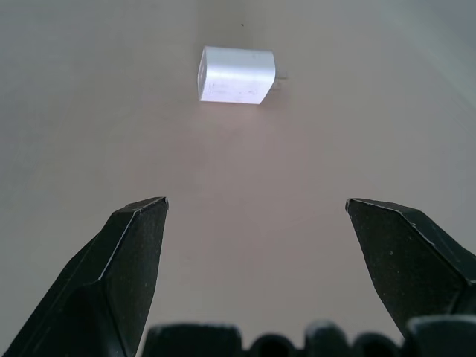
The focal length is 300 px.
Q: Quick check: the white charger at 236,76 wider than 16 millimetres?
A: yes
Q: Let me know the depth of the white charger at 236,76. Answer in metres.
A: roughly 0.198 metres
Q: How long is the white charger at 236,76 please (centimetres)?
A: roughly 5.5 centimetres
